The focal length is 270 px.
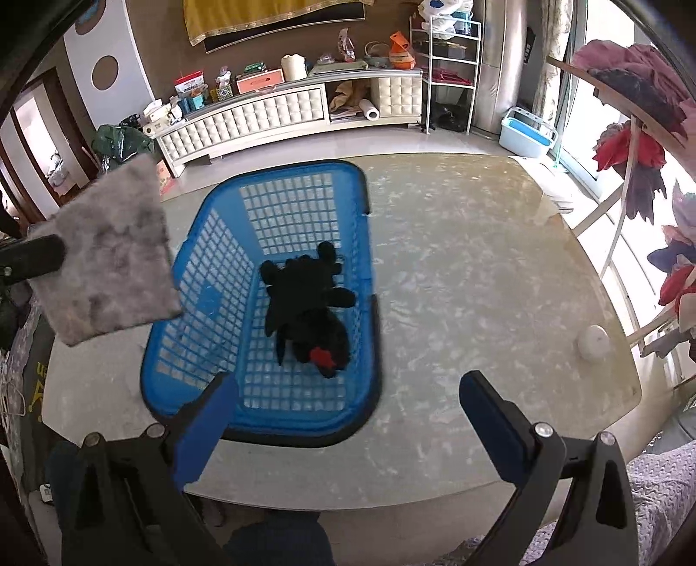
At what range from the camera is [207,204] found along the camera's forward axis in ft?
0.848

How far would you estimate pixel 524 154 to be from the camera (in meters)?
1.237

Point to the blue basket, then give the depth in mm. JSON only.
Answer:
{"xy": [205, 305], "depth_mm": 248}

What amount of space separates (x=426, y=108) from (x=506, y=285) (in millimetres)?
1564

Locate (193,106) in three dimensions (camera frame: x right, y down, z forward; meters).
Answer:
(-0.967, -1.182, 1.126)

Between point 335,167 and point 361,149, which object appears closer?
point 335,167

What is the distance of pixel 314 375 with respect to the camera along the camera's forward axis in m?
0.277

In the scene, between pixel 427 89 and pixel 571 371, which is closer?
pixel 571 371

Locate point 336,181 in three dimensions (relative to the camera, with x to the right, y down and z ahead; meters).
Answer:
(-0.014, -0.128, 0.278)

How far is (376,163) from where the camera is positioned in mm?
495

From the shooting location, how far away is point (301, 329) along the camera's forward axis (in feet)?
0.820

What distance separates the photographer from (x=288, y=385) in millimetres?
274

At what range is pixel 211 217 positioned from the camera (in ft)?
0.859

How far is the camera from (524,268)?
0.330 meters

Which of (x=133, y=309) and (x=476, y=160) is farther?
(x=476, y=160)

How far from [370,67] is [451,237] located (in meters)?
1.469

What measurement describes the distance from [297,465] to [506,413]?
0.236m

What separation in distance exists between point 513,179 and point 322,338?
1.700 ft

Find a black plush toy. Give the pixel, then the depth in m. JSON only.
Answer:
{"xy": [309, 305], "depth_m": 0.262}
